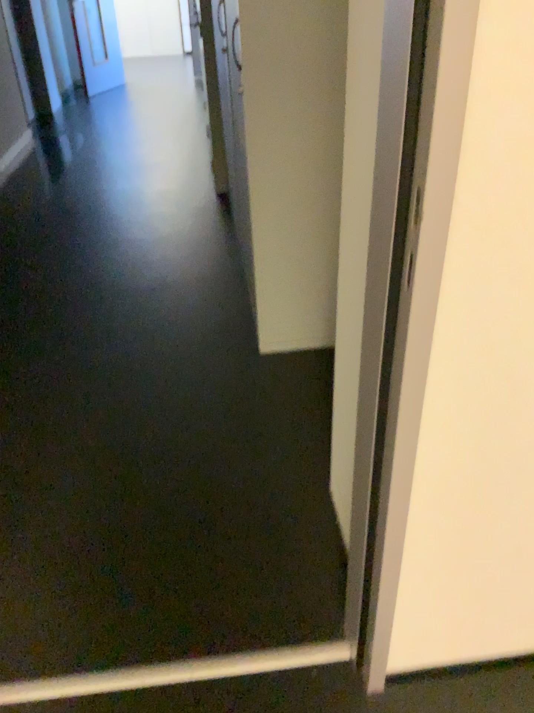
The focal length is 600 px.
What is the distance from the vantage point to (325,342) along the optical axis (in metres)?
2.41

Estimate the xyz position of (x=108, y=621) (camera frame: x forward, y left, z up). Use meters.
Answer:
(1.41, 0.37, -0.64)

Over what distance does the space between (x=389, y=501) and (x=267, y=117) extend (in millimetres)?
1371

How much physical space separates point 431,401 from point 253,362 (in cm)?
151

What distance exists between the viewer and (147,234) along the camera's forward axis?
140 inches

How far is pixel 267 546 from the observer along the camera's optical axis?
158 centimetres

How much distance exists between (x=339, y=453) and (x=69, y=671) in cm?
76

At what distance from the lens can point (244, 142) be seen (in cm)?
196

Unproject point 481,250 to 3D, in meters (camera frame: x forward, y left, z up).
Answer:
(0.74, -0.27, 0.12)

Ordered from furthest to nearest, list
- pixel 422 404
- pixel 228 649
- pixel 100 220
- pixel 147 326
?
pixel 100 220, pixel 147 326, pixel 228 649, pixel 422 404

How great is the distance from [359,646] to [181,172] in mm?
4053

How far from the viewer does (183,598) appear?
1.46 meters

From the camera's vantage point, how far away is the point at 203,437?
76.7 inches

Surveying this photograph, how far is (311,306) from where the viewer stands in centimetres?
230

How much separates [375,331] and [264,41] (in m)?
1.31

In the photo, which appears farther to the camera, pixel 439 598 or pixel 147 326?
pixel 147 326

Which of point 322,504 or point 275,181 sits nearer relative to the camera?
point 322,504

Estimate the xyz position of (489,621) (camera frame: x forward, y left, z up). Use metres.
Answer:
(1.15, -0.43, -0.52)

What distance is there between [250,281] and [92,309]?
0.86 m

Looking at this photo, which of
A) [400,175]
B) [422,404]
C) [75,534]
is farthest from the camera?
[75,534]

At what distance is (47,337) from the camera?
2543mm

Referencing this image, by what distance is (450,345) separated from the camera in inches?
32.0

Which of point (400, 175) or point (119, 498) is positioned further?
point (119, 498)
